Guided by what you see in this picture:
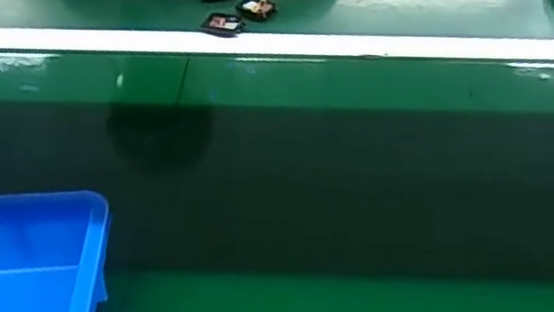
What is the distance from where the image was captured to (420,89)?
63.1cm

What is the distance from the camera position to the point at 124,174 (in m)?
1.005

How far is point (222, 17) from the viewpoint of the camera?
2.307ft

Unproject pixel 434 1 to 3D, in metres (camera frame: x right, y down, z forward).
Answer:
(0.207, -0.202, 0.770)

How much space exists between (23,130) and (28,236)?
0.574 m

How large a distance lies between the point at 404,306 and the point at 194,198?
2.399 feet

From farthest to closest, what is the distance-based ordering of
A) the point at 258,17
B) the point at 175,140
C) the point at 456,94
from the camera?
the point at 175,140 > the point at 258,17 > the point at 456,94

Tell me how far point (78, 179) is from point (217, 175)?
0.252m

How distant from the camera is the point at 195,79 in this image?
24.64 inches

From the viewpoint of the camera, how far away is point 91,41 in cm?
67.8

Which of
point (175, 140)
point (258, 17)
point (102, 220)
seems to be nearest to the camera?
point (102, 220)

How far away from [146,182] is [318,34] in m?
0.477

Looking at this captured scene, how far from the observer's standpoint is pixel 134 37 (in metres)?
0.680

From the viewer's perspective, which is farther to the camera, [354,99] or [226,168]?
[226,168]

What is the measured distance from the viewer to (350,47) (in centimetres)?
69.3

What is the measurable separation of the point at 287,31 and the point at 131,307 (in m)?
0.412

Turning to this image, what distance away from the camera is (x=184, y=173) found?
108.3 cm

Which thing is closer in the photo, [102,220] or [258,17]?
[102,220]

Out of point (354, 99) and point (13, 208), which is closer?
point (13, 208)

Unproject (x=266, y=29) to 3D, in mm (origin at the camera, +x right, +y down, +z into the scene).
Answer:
(-13, -151, 700)

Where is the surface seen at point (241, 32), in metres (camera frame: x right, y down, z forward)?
(-0.041, -0.144, 0.686)

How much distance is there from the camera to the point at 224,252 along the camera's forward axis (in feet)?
3.581

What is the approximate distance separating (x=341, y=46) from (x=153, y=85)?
227 millimetres
